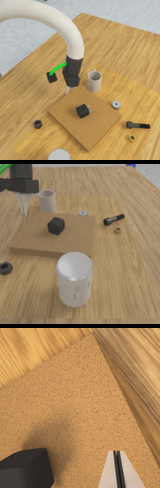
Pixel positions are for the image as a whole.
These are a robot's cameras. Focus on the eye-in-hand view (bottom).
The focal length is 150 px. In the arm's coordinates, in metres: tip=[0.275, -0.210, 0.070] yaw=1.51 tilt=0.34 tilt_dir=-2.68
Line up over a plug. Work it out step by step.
Plug: pixel (24, 470)
Where the gripper would land: (118, 433)
Error right in the image ~ -0.078 m
Error up in the image ~ -0.027 m
Image right, in the arm's axes = (cos(yaw), sin(yaw)) = (cos(1.51), sin(1.51)) = (0.061, 0.998)
Image up, in the arm's axes = (-sin(yaw), cos(yaw)) = (-0.998, 0.061)
Move = error right * image right + error up * image up = -0.078 * (0.061, 0.998) + (-0.027) * (-0.998, 0.061) = (0.022, -0.079) m
Goal = tip + move = (0.275, -0.210) + (0.022, -0.079) = (0.297, -0.289) m
Distance to move = sqrt(0.022**2 + (-0.079)**2) = 0.082 m
Lined up before moving (within 0.02 m)? 0.082 >= 0.02, so no
